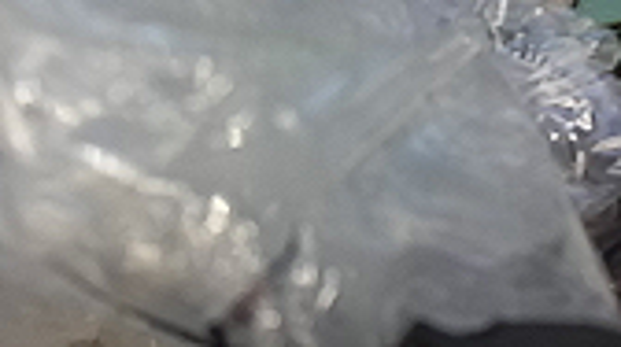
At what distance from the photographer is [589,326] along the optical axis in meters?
0.076

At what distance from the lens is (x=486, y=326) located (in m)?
0.078

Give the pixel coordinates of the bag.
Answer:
(279, 167)

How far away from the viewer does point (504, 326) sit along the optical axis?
77 mm

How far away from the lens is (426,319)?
0.084 meters
